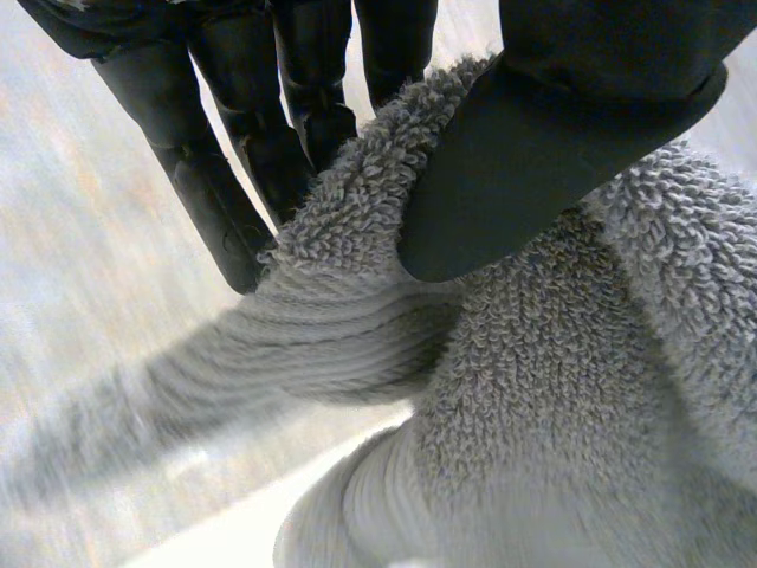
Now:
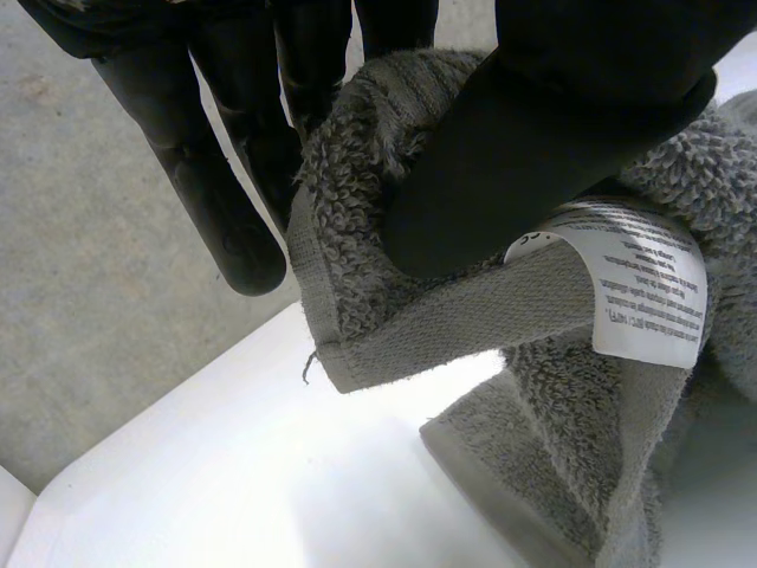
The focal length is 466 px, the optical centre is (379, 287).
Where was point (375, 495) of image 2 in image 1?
out of view
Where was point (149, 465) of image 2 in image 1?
out of view
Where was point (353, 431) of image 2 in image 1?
out of view
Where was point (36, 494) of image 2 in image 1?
out of view
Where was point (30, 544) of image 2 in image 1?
out of view
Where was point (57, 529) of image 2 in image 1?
out of view
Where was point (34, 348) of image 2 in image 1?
[73, 459]
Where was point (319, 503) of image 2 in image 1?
out of view
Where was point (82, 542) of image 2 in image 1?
out of view
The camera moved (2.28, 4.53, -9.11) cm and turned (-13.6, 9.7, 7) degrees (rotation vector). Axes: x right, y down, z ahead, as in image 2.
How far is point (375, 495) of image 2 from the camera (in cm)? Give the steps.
Same point in image 1: out of view, so can't triangulate
Depth ≈ 39.3 cm
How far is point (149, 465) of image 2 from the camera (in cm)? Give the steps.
Same point in image 1: out of view, so can't triangulate
Depth ≈ 54.9 cm
